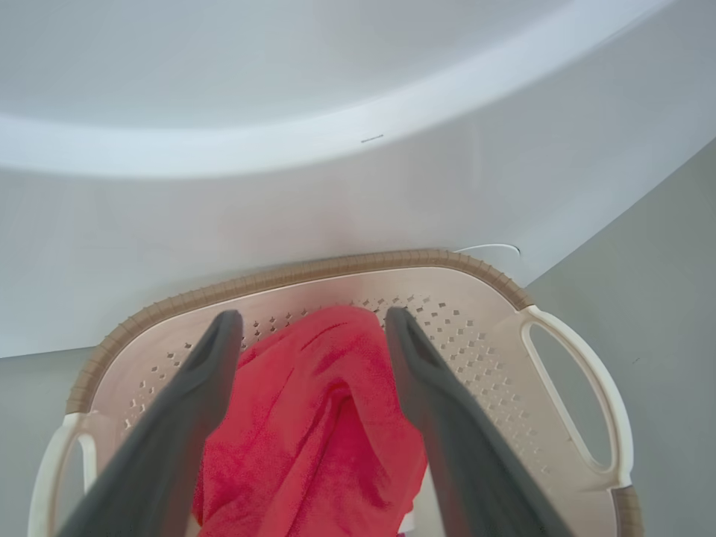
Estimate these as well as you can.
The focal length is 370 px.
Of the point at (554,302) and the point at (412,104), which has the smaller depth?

the point at (412,104)

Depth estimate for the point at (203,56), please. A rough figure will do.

~17 centimetres

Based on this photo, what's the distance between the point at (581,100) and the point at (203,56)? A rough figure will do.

~19 centimetres

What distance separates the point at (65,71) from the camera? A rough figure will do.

~16 centimetres

